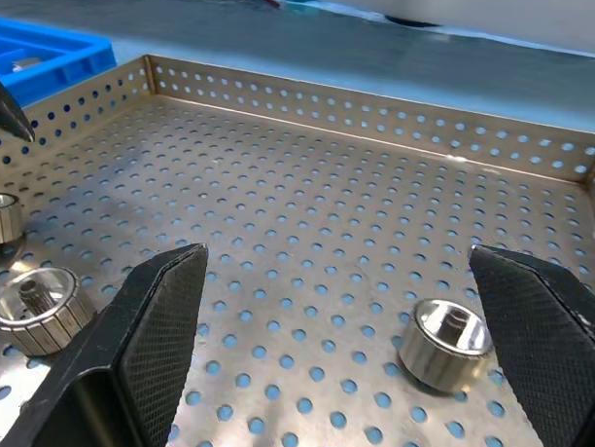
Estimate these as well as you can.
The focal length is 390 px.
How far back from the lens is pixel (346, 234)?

Around 24.5 cm.

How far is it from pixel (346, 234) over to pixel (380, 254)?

Around 2.6 cm.

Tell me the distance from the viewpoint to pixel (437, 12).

Around 56.8 cm.

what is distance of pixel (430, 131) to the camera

Around 30.8 cm.

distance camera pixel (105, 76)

Around 32.8 cm.

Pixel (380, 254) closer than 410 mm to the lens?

Yes.

